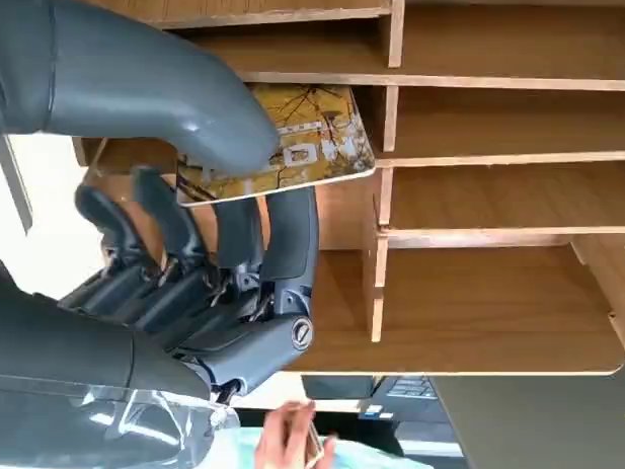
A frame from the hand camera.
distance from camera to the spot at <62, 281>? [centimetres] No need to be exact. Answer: 37 centimetres
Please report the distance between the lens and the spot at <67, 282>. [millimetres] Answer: 370 millimetres
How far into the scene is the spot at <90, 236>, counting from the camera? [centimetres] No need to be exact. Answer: 32 centimetres
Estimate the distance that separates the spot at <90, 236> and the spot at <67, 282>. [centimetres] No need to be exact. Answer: 8 centimetres
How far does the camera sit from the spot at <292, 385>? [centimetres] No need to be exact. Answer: 56 centimetres
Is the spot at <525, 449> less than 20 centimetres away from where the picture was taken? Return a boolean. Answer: false
